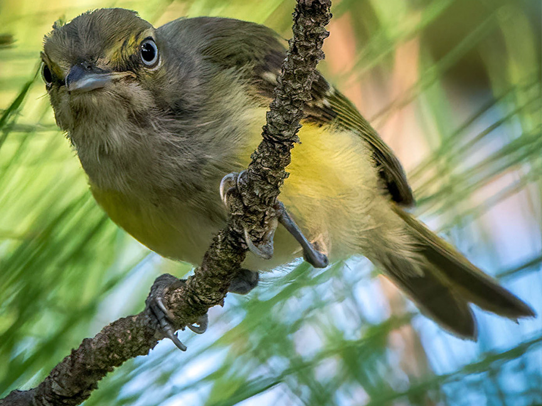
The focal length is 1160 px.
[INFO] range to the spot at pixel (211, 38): 23.0cm.
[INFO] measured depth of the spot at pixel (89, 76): 19.7cm.
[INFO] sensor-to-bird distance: 20.5cm.
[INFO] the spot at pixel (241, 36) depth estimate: 23.1cm.
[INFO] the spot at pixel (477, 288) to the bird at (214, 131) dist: 7.1cm.
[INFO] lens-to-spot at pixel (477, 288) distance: 24.0cm.
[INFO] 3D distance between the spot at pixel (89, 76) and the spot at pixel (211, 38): 4.0cm.
